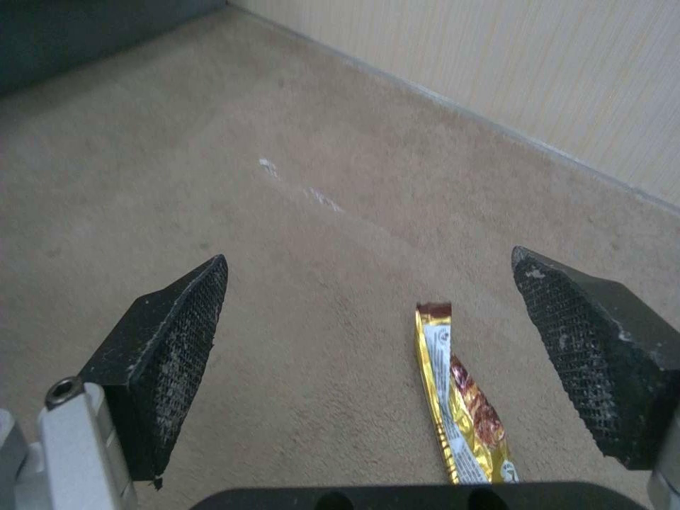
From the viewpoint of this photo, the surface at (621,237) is 0.60 m away.
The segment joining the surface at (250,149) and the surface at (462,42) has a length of 0.48 m.
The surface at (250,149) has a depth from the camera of 0.56 m.
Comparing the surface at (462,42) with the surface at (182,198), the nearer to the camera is the surface at (182,198).
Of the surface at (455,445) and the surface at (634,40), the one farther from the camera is the surface at (634,40).
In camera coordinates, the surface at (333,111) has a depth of 0.67 m.
